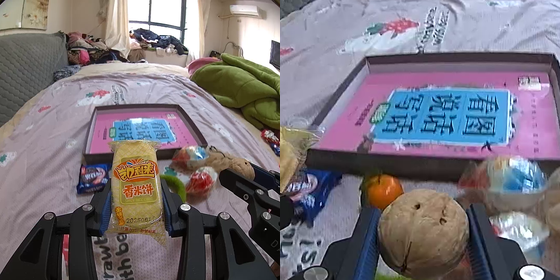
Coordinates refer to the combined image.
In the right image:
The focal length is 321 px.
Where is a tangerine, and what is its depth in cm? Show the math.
Position in the image: (382, 189)
Edge pixels: (367, 201), (395, 178)
Size in pixels = √((395 − 367)² + (201 − 178)²) = 36 px
True size ≈ 3.4 cm
Depth = focal length × true size ÷ size in pixels = 321 × 3.4 ÷ 36 = 30.3 cm
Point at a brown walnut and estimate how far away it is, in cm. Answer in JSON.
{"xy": [423, 234], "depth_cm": 10.1}
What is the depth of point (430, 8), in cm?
73.1
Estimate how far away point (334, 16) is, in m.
0.800
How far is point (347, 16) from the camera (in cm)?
78.5
